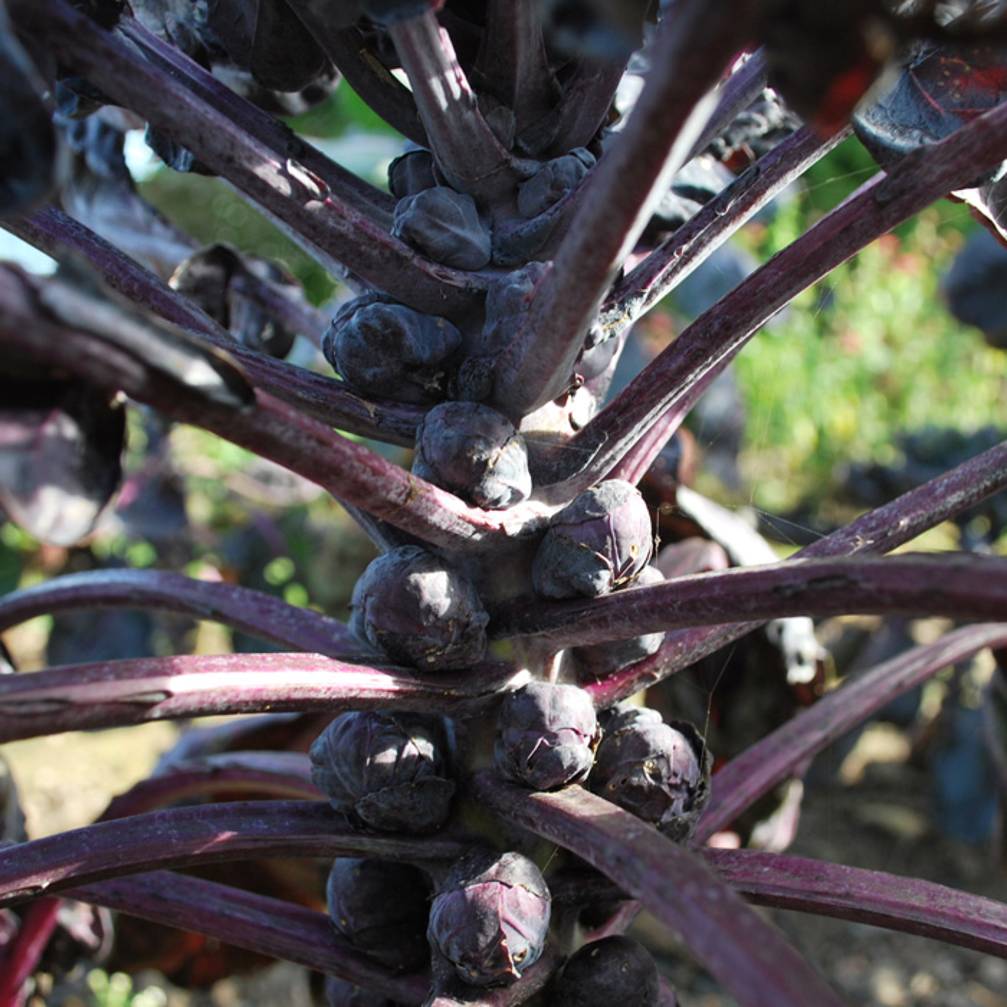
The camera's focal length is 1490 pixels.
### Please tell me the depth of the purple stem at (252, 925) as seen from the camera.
Estimated at 34.0 centimeters.

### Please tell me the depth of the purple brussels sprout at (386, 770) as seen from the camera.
Estimated at 31.4 centimeters.

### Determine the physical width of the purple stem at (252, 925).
Best guess: 1.2 centimeters.

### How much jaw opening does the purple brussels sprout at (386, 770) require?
Somewhere near 3.2 centimeters.

